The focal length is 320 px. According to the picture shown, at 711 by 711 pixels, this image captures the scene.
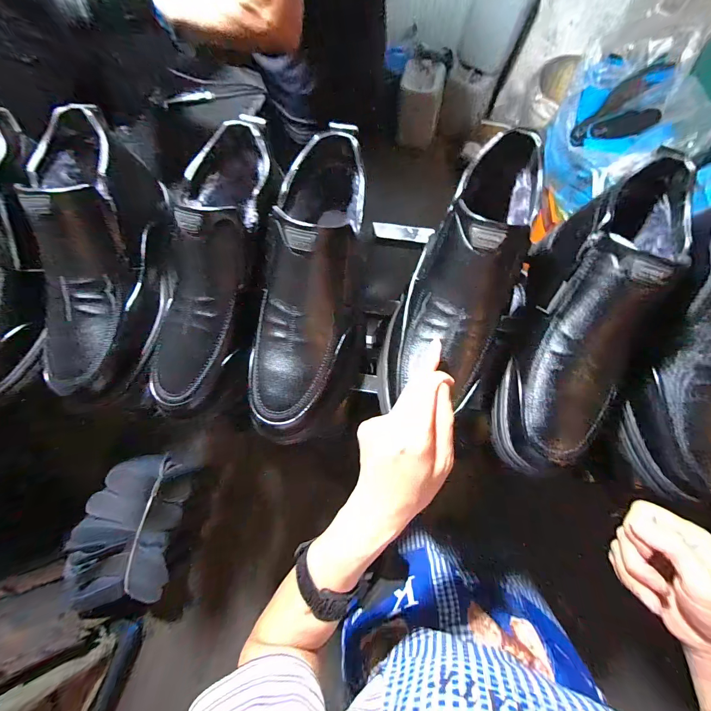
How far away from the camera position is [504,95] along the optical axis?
164.1 centimetres

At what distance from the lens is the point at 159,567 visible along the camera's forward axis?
3.227ft

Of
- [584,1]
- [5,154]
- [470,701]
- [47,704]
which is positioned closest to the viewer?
[470,701]

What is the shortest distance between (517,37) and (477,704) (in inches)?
80.64

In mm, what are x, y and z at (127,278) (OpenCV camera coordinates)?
(-236, -80, 327)

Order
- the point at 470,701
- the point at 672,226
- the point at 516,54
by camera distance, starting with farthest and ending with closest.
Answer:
the point at 516,54 → the point at 672,226 → the point at 470,701

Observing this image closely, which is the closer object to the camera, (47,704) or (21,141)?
(21,141)

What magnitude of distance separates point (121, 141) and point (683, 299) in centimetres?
121.6

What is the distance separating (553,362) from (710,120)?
3.928 ft

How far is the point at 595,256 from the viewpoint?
0.260 metres

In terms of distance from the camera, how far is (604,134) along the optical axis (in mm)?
1040

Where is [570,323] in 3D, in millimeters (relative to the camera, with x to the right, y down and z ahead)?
(188, -28, 275)

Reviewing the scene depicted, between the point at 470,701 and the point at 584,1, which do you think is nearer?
the point at 470,701

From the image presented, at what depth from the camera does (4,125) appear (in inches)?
12.70

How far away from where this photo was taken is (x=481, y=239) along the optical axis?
250 millimetres

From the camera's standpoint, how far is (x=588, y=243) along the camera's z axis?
0.269m

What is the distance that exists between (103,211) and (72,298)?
8.8 centimetres

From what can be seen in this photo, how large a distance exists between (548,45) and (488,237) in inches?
72.80

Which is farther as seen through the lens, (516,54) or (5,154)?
(516,54)

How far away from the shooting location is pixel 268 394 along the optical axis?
298 millimetres

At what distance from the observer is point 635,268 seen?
0.781ft

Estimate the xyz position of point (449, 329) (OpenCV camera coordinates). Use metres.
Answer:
(0.086, -0.024, 0.288)

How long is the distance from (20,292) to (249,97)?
2.966 feet
